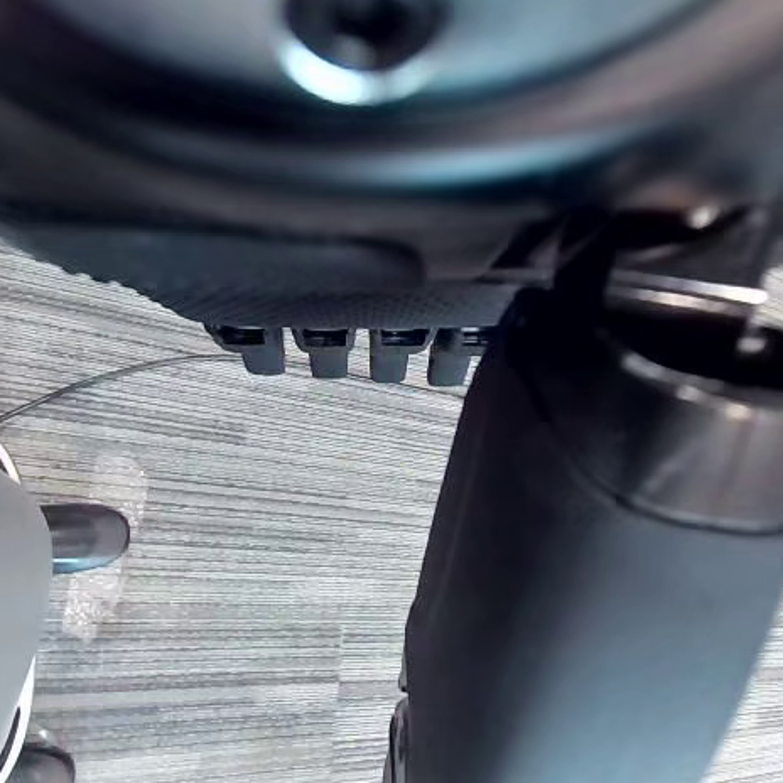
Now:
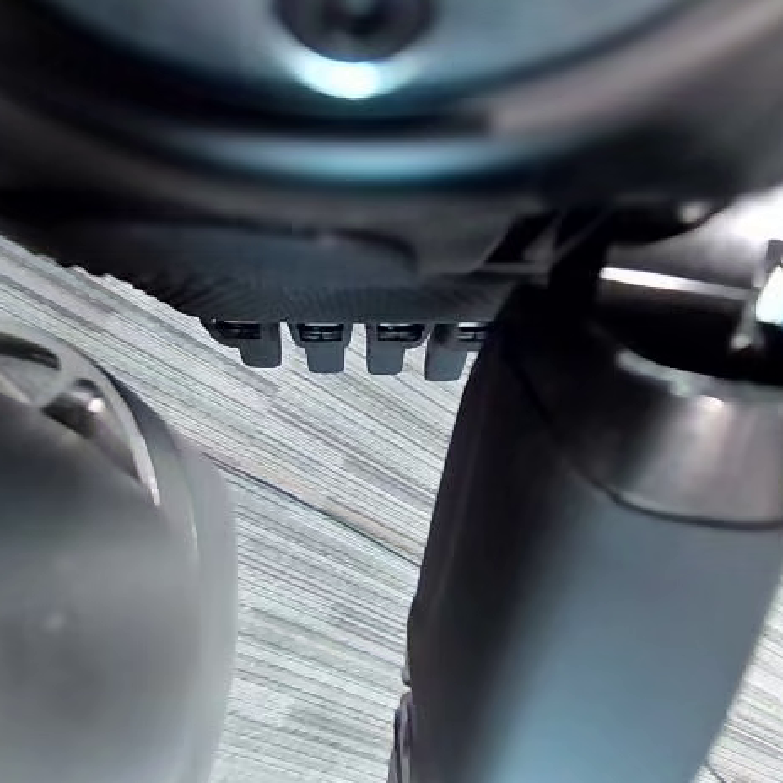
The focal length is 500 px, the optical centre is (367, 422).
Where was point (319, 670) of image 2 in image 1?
hidden
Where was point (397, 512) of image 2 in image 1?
hidden
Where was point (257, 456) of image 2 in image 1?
hidden
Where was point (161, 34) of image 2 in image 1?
on the gripper
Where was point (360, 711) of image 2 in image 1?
hidden
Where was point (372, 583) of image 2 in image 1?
hidden
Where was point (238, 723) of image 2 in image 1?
hidden
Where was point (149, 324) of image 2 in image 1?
hidden
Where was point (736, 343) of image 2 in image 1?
on the gripper
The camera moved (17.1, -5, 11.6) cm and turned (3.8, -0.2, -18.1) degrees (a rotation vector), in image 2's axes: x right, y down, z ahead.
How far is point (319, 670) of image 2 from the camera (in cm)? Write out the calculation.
Same point in image 1: hidden, so can't triangulate
Estimated depth ~ 61.7 cm
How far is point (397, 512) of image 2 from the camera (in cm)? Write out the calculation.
Same point in image 1: hidden, so can't triangulate
Estimated depth ~ 65.5 cm
